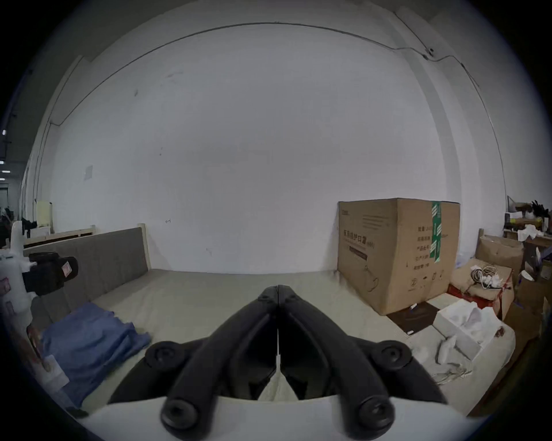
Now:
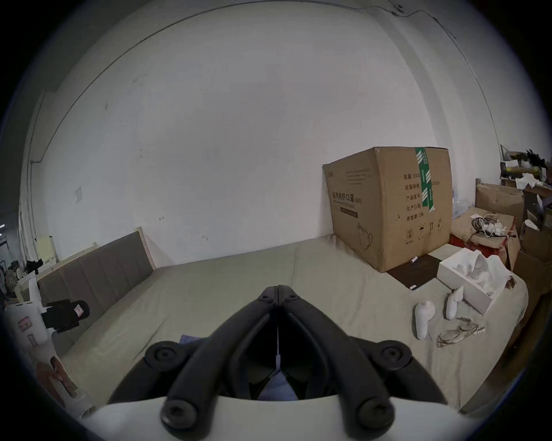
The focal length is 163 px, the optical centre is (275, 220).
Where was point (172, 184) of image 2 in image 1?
[187, 190]
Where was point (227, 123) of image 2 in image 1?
[253, 141]
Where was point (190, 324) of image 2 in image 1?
[184, 339]
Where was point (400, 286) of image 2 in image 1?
[398, 331]
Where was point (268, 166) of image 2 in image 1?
[286, 193]
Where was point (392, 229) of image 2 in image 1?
[398, 276]
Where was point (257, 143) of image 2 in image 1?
[279, 168]
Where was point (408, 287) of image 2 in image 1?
[405, 332]
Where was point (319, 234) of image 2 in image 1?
[322, 268]
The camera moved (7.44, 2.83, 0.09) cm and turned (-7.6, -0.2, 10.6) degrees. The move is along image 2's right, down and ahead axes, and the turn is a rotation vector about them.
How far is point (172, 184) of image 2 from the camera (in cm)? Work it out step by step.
Match in image 1: (187, 190)
Lens distortion: too large to triangulate
Depth by eye ≈ 102.4 cm
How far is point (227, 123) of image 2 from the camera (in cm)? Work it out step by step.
Match in image 1: (253, 141)
Lens distortion: too large to triangulate
Depth by eye ≈ 96.3 cm
